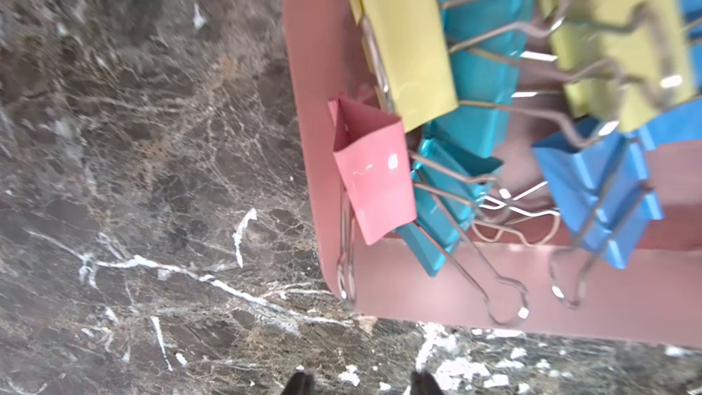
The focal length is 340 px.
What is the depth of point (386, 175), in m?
0.124
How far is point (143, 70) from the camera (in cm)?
16.3
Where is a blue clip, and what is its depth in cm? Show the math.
Location: (609, 165)
Edges: (560, 213), (648, 174)
Apparent size = √((648 - 560)² + (213 - 174)²) = 96 px
True size ≈ 3.6 cm
Depth = focal length · true size / apparent size = 340 · 3.6 / 96 = 12.8 cm
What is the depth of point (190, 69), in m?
0.159
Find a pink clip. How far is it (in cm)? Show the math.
Location: (370, 152)
Edges: (339, 171), (408, 160)
Apparent size = √((408 - 339)² + (171 - 160)²) = 70 px
True size ≈ 2.5 cm
Depth = focal length · true size / apparent size = 340 · 2.5 / 70 = 12.1 cm
